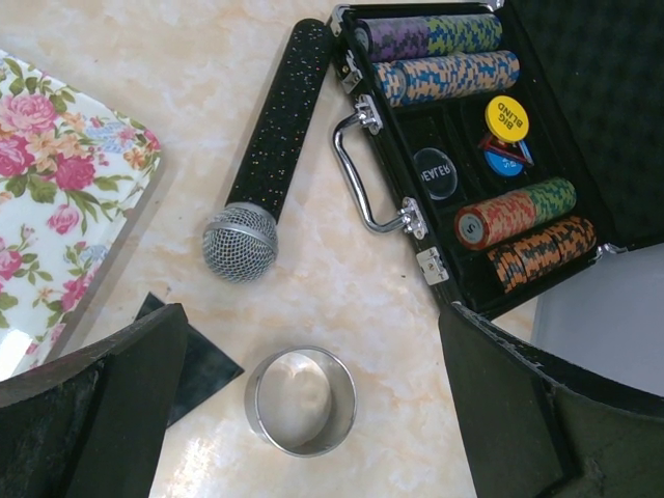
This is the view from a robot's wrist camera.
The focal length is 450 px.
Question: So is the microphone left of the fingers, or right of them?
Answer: left

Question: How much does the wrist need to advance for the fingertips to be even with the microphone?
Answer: 11.0 cm

